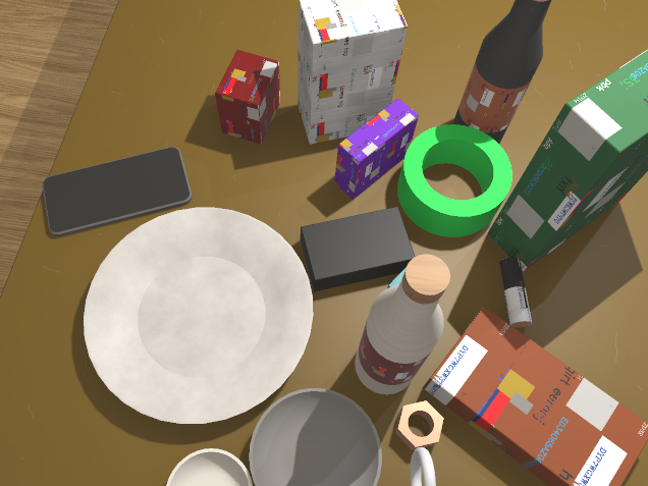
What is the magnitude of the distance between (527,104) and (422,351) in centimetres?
41.6

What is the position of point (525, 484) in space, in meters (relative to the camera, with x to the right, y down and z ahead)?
(0.186, 0.223, 0.602)

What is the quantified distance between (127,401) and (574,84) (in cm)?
63.6

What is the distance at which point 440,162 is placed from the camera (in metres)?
0.749

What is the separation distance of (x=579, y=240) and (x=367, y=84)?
28.6 centimetres

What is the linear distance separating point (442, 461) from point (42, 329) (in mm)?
417

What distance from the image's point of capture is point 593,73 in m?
0.817

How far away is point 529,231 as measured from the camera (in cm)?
64.5

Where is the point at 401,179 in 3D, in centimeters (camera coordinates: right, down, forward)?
(8.4, -6.8, 70.3)

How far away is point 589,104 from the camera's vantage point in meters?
0.509

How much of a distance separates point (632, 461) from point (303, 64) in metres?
0.491

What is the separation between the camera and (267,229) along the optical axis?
67.8 centimetres

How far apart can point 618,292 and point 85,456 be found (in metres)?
0.561

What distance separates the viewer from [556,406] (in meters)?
0.595

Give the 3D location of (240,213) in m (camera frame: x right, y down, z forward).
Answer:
(-0.089, -0.032, 0.685)

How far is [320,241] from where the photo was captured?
0.666 metres

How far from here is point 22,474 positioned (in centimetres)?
58.6

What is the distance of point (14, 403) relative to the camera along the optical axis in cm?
61.3
